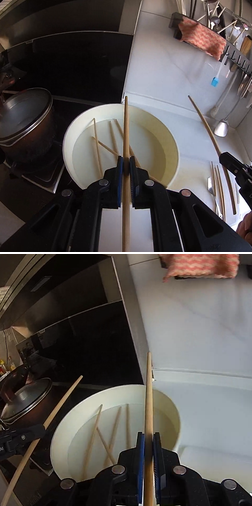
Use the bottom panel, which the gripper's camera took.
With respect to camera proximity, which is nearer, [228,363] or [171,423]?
[171,423]

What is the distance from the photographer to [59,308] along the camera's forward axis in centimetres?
51.9

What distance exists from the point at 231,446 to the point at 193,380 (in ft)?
0.86

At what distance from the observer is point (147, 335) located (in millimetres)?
501

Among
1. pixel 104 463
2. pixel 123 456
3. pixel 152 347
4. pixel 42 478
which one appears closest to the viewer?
pixel 123 456

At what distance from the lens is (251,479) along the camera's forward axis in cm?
17.7

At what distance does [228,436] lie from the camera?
0.29 m

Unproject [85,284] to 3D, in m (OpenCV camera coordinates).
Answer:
(-0.129, -0.287, 0.412)

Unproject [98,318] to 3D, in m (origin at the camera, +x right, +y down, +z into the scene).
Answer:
(-0.087, -0.185, 0.460)

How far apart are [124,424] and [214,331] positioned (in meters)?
0.34

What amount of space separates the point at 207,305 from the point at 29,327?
78.0 cm

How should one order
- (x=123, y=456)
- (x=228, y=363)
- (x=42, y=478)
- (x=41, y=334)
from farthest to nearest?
1. (x=41, y=334)
2. (x=228, y=363)
3. (x=42, y=478)
4. (x=123, y=456)

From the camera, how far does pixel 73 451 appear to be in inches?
13.93

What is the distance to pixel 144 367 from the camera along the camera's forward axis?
512 mm

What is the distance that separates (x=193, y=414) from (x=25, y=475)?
0.52 meters

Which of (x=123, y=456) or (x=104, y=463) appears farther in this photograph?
(x=104, y=463)

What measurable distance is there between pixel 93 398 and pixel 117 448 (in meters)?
0.16

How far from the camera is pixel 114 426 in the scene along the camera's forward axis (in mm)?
389

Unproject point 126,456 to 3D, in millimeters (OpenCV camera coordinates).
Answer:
(0, 45, 88)

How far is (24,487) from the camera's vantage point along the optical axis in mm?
313

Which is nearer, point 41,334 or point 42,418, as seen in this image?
point 42,418

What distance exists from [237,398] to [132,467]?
429 millimetres

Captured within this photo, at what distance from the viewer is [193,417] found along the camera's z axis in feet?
1.21
